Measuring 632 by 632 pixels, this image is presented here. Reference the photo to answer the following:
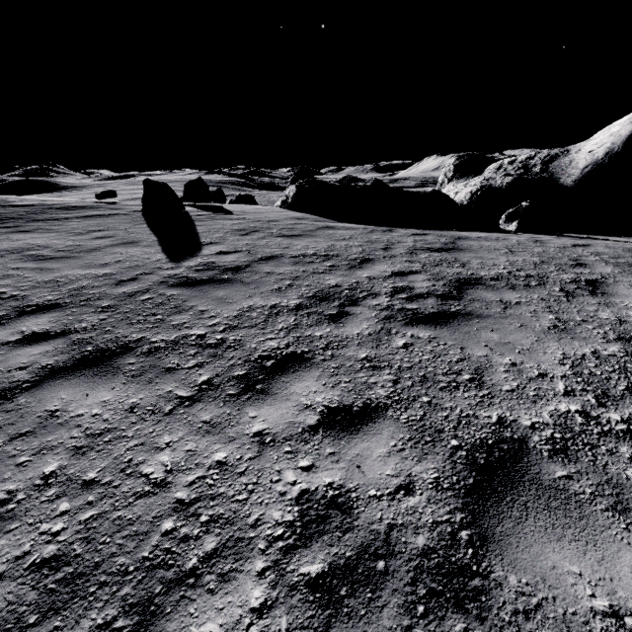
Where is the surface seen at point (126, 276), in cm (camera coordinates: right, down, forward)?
(-363, -75, 606)

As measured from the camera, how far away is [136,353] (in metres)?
3.75

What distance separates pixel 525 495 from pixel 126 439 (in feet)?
9.82

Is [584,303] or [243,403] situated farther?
[584,303]

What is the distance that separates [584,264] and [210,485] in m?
8.26

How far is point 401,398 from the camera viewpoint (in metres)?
2.99

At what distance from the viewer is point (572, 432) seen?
261cm

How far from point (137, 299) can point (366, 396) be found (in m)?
4.12

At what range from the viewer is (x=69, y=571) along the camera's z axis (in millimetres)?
1758

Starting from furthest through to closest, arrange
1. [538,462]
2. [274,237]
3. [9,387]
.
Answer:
[274,237], [9,387], [538,462]

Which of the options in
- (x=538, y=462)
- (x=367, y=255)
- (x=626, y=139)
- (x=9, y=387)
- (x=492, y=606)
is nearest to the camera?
(x=492, y=606)

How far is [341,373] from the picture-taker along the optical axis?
3348 mm

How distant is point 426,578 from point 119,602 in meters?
1.61

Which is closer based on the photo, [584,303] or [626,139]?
[584,303]

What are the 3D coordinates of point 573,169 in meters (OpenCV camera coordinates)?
(13.46, -7.67, 16.53)

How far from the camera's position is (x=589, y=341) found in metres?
3.89

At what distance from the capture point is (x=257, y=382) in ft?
10.6

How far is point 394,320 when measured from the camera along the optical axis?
14.6ft

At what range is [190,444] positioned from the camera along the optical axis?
253 centimetres

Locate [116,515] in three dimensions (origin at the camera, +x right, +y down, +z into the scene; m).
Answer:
(-1.28, 1.28, 2.03)

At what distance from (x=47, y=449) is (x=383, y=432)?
2686 millimetres

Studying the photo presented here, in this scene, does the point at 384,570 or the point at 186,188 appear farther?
the point at 186,188

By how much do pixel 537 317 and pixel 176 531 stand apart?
491 centimetres
